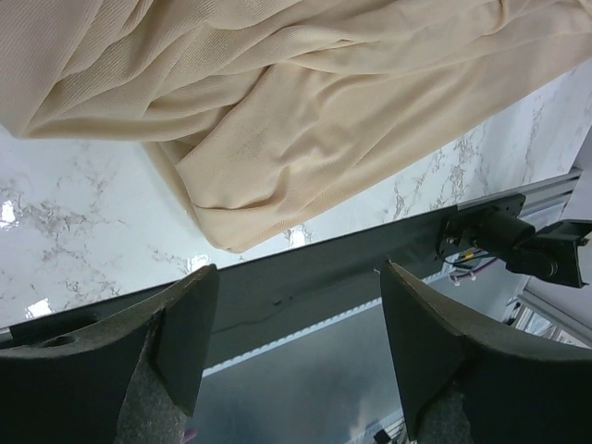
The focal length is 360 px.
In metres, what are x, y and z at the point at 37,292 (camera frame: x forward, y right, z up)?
(0.245, -0.181, -0.047)

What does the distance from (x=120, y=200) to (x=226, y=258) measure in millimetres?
105

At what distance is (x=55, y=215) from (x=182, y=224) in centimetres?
8.3

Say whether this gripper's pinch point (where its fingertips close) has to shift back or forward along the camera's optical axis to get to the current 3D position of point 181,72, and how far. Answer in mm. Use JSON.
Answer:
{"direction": "forward", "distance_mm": 50}

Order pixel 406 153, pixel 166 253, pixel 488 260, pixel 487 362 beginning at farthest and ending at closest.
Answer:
pixel 488 260, pixel 406 153, pixel 166 253, pixel 487 362

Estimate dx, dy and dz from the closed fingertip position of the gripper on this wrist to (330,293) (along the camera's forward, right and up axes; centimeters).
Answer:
(27.2, 3.6, -6.3)

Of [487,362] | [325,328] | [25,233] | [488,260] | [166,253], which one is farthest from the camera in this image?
[488,260]

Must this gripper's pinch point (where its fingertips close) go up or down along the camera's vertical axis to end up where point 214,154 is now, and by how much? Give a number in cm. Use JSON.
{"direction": "up", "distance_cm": 6.3}

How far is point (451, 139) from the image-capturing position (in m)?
0.409

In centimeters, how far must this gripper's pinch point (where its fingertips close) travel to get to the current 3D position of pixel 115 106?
13.2

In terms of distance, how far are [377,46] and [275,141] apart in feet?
0.389

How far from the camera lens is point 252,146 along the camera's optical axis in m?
0.241

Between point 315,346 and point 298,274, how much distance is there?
5.19 inches

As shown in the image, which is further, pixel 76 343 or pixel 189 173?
pixel 189 173

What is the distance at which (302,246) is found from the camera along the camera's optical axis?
0.366 metres

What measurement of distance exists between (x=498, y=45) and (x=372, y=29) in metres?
0.197

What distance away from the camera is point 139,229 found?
26.4 cm

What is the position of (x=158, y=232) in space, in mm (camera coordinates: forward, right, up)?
(274, -108, -7)

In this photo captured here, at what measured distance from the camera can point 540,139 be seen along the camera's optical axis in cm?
53.5

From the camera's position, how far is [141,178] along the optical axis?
0.813 ft

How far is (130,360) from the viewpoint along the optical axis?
73mm

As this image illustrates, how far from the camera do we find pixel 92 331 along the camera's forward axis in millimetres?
79

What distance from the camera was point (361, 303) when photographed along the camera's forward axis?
46.7 centimetres

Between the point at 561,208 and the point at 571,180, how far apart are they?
0.208 ft

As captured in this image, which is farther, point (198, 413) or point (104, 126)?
point (198, 413)

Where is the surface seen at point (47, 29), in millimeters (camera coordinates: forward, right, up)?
(156, -110, 85)
